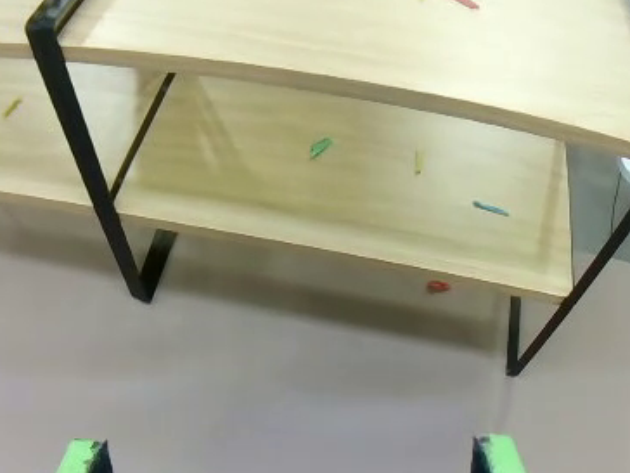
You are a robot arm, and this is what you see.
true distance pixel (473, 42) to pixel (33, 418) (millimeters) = 527
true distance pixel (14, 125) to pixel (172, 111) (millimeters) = 164
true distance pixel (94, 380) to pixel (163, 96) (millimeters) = 295
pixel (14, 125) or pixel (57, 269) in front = pixel (14, 125)
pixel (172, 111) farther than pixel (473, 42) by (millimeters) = 203
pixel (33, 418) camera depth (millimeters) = 569
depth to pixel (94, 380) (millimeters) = 596
